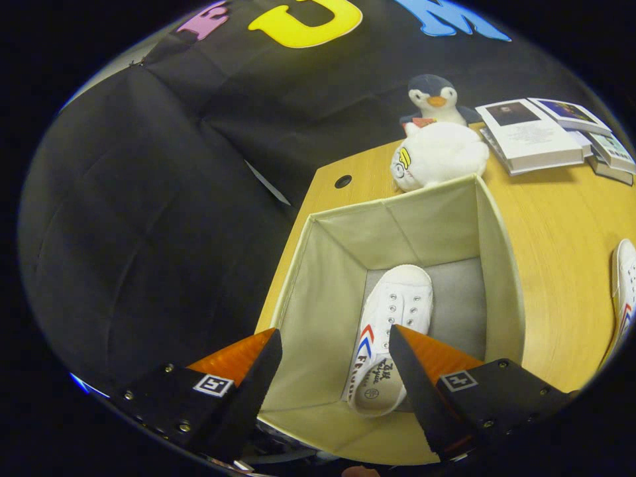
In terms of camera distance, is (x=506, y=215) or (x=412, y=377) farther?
(x=506, y=215)

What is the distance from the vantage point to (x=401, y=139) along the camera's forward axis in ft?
2.028

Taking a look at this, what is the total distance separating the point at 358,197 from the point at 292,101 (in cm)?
46.1

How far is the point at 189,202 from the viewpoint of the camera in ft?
2.385

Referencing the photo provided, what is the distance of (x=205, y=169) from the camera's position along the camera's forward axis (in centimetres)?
74.8

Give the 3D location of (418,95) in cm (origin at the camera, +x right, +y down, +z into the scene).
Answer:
(19.3, -33.8, 31.0)

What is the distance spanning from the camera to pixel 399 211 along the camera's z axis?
0.214 meters

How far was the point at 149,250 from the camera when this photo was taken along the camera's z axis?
0.609 meters

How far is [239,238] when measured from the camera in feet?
2.848

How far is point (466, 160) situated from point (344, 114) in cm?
48.2

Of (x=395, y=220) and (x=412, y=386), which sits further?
(x=395, y=220)

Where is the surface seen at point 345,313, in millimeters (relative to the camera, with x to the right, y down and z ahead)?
(36, 117, 277)

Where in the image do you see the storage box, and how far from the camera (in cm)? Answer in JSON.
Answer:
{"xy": [328, 279], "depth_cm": 26.8}

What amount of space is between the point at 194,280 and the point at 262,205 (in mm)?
459

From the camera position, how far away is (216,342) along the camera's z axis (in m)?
0.736

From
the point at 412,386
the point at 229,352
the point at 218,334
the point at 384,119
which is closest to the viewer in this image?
the point at 412,386

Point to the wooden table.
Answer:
(560, 265)

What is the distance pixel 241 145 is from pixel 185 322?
85.6 cm

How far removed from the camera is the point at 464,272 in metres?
0.243
